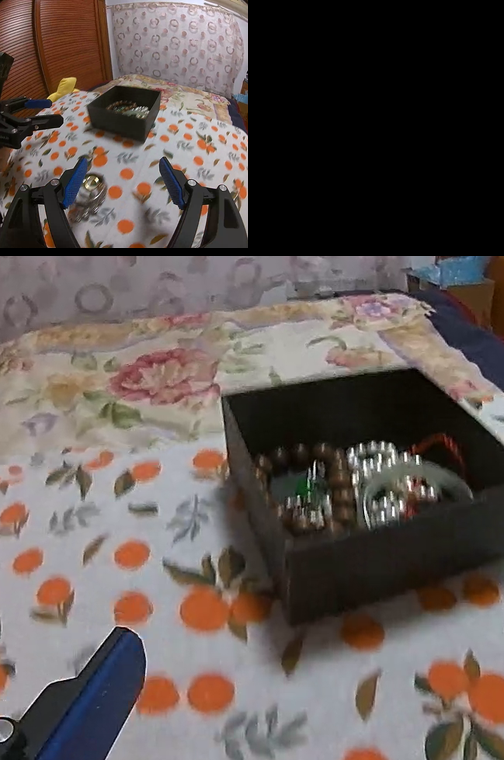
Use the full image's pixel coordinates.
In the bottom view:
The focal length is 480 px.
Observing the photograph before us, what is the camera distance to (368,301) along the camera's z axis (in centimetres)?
134.2

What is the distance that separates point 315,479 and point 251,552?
0.065 meters

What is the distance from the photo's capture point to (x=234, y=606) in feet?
0.755

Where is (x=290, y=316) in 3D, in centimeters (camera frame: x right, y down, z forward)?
(9.4, -53.2, 125.9)

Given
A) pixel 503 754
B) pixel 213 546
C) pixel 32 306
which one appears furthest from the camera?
pixel 32 306

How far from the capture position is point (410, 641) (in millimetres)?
206

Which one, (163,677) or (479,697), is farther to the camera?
(163,677)

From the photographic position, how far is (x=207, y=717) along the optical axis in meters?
0.187

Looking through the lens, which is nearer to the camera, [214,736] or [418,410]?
[214,736]

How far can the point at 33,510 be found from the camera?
0.969 ft

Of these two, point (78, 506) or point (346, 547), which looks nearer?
point (346, 547)

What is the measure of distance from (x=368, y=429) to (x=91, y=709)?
0.844 ft

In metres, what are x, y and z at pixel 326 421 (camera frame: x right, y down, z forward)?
(0.046, -0.054, 0.293)

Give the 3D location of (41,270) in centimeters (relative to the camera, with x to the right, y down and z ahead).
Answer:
(-91.0, -95.3, 166.9)

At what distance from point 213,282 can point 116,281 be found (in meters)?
0.423

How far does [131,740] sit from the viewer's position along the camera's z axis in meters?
0.181

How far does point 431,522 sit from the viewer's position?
191 millimetres

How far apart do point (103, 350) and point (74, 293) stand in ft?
2.747

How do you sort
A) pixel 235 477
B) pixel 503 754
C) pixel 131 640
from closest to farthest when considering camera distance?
pixel 131 640
pixel 503 754
pixel 235 477

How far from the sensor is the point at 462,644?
201 mm

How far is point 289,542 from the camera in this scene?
0.589 ft

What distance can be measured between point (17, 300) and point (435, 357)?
168.3cm

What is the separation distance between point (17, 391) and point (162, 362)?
359 mm
